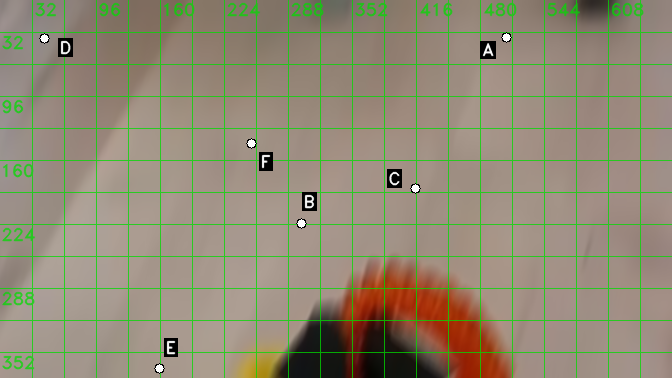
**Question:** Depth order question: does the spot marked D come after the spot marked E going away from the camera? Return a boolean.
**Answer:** True

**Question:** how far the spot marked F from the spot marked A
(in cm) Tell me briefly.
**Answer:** About 12.9 cm.

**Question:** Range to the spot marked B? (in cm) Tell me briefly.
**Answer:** It's roughly 24.1 cm from the lens.

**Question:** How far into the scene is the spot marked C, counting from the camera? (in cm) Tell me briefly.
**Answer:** 24.8 cm from the camera.

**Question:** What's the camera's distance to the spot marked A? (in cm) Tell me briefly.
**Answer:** 28.4 cm from the camera.

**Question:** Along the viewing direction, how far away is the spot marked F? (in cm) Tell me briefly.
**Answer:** It's 25.8 cm away.

